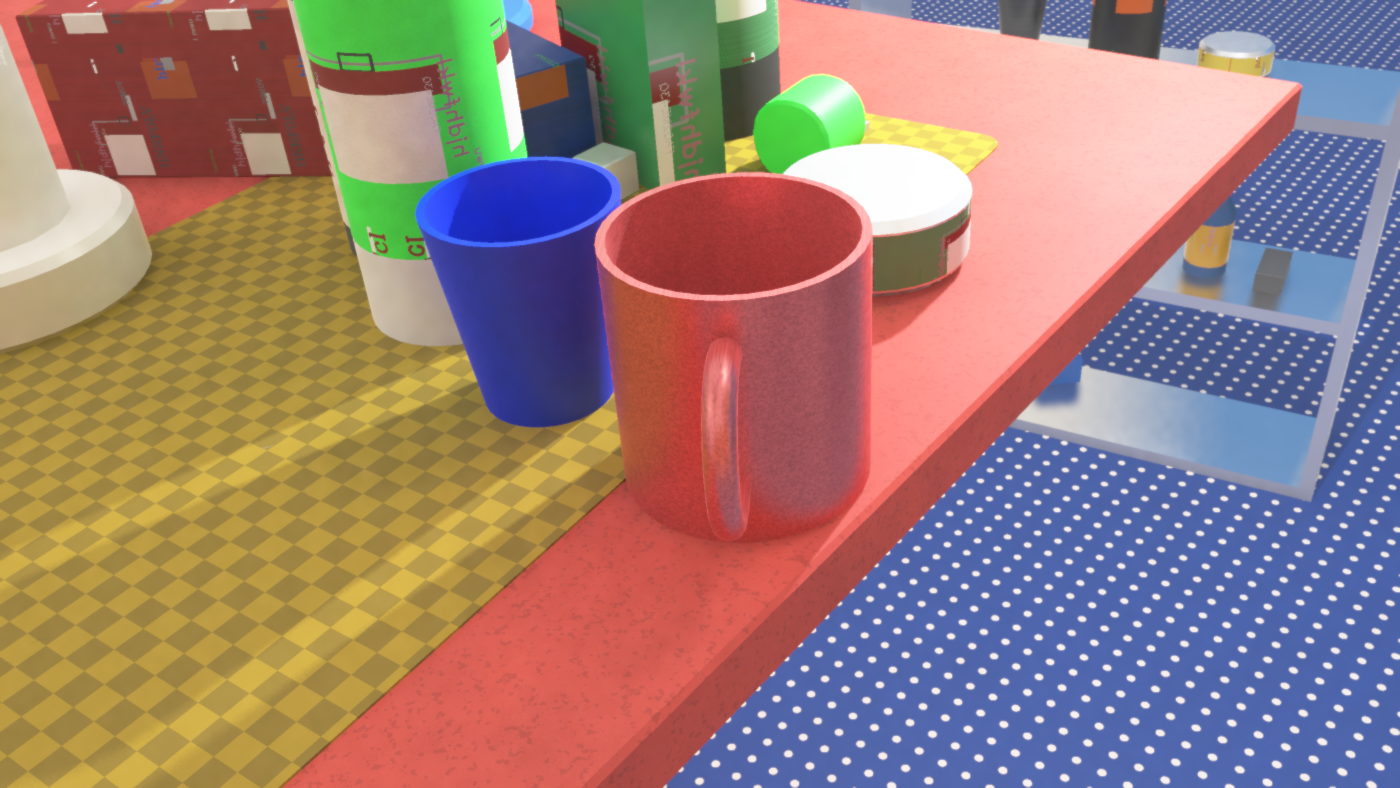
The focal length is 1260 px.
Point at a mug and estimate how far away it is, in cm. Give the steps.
Location: (752, 336)
Edge pixels: (609, 357), (871, 357)
Size in pixels = 871 − 609 = 262 px
True size ≈ 8.1 cm
Depth = focal length × true size ÷ size in pixels = 1260 × 8.1 ÷ 262 = 39.0 cm
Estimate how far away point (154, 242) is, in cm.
61.9
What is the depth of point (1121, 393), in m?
1.854
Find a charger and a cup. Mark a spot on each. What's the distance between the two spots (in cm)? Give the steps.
Charger: pixel (808, 122), depth ≈ 59.8 cm
Cup: pixel (528, 285), depth ≈ 42.2 cm
Difference in the image plane ≈ 14.3 cm
Depth difference = 59.8 − 42.2 = 17.6 cm
Distance = √(difference in the image plane² + depth difference²) = √(14.3² + 17.6²) = 22.7 cm
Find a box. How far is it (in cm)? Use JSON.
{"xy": [176, 87], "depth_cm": 65.3}
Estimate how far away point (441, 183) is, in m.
0.456
